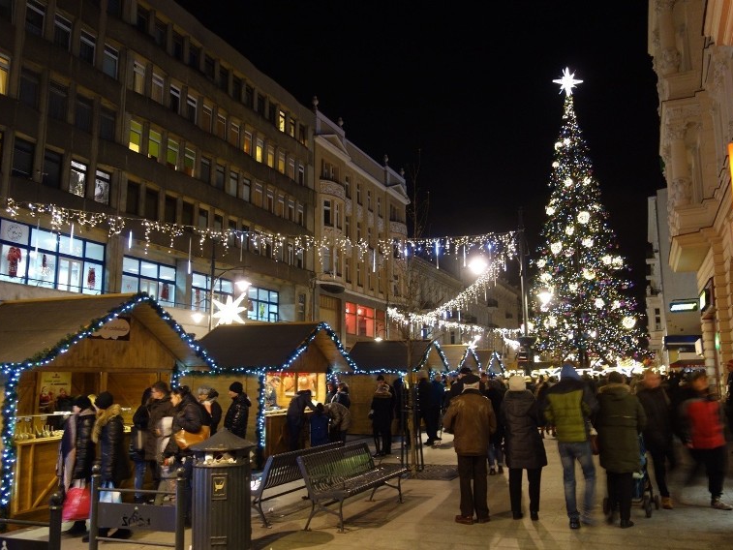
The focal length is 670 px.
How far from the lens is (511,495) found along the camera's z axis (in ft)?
29.5

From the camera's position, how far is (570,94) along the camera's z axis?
37.4 m

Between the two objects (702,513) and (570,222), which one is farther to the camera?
(570,222)

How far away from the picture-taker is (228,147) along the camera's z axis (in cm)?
3752

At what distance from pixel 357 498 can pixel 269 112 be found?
35.3m

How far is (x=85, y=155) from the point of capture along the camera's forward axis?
91.4 ft

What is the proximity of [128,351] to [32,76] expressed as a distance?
18.0m

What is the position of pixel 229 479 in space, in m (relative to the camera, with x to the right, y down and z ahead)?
(-1.44, 2.14, 7.05)

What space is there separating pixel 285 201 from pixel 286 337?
27.4 meters

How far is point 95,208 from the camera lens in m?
27.9

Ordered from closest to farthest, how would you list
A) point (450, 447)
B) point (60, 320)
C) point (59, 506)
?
1. point (59, 506)
2. point (60, 320)
3. point (450, 447)

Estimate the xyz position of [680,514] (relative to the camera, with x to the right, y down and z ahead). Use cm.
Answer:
(411, 314, 883)

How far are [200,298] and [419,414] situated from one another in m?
20.5

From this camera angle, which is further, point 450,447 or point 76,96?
point 76,96

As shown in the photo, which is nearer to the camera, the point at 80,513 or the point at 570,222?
the point at 80,513

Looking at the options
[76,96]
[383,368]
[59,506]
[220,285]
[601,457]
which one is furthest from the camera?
[220,285]

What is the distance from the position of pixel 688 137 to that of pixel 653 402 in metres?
15.2

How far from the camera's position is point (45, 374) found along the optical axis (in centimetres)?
1510

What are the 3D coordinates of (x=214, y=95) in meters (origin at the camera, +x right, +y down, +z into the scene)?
(-8.32, -9.84, 36.92)

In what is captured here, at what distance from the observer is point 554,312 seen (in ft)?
123

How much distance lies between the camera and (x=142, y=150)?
103 ft

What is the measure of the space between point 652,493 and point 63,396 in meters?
12.0

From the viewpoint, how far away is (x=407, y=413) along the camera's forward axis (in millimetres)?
17810
